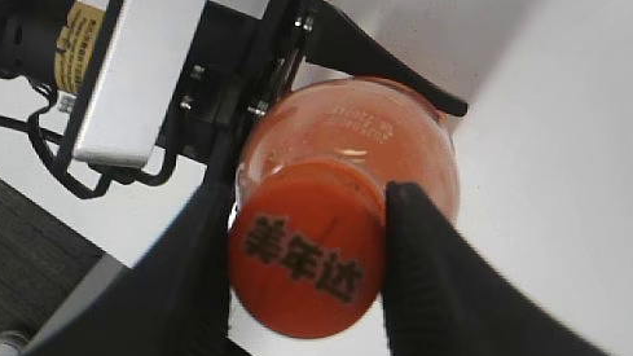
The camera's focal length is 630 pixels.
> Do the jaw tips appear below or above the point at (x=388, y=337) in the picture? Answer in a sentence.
The jaw tips appear above the point at (x=388, y=337) in the picture.
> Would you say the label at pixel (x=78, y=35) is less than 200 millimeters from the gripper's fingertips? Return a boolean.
True
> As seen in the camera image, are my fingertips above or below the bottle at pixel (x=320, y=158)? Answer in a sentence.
The fingertips appear below the bottle at pixel (x=320, y=158) in the camera image.
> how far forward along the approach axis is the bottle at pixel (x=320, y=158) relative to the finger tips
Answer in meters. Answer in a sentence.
The gripper's remaining advance to be level with the bottle at pixel (x=320, y=158) is 0.011 meters.
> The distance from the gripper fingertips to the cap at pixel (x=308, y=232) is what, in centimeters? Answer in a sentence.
The distance separating the cap at pixel (x=308, y=232) from the fingertips is 1.0 centimeters.
